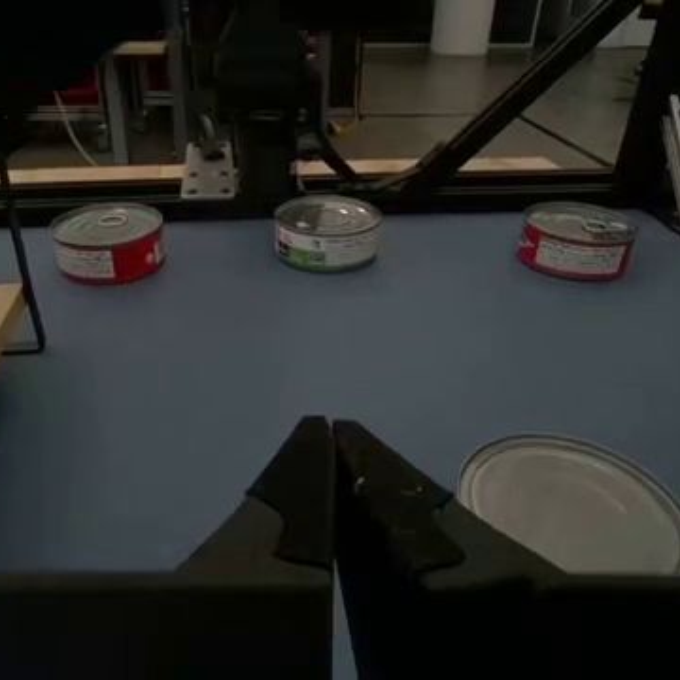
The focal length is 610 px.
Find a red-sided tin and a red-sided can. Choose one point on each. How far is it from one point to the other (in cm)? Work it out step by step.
Red-sided tin: at (110, 233), depth ~ 45.4 cm
Red-sided can: at (578, 237), depth ~ 45.3 cm
Offset across the image ~ 34.8 cm
Depth offset = 45.4 - 45.3 = 0.1 cm
Straight-line distance = sqrt(offset across the image**2 + depth offset**2) = sqrt(34.8**2 + 0.1**2) = 34.8 cm
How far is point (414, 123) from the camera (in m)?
3.69
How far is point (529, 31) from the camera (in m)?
4.99
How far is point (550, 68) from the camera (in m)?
0.53
